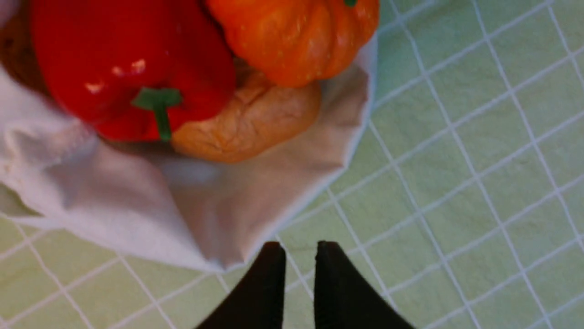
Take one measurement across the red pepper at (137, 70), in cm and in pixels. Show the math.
Real span: about 7.9 cm
Edges: (41, 70), (234, 70)
Span in pixels = 234 - 41 = 193 px
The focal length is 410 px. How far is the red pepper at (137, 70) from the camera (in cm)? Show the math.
Distance = focal length * real span / span in pixels = 410 * 7.9 / 193 = 16.8 cm
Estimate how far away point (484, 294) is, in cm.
32.0
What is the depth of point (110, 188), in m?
0.189
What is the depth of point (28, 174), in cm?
17.9
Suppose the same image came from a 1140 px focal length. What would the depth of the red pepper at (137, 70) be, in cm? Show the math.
Distance = focal length * real span / span in pixels = 1140 * 7.9 / 193 = 46.7 cm
